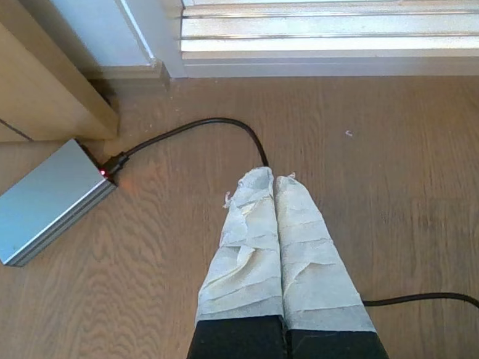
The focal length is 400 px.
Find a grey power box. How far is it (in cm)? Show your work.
Position in the image: (24, 220)
Edges: (22, 178), (64, 230)
Span in pixels = √((64 − 22)² + (230 − 178)²) = 67 px
True span ≈ 11.4 cm
Distance from the camera = focal length × true span / span in pixels = 400 × 11.4 / 67 = 68.1 cm
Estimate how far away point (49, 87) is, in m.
0.541
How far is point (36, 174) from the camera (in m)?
0.690
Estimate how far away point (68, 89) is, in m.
0.549
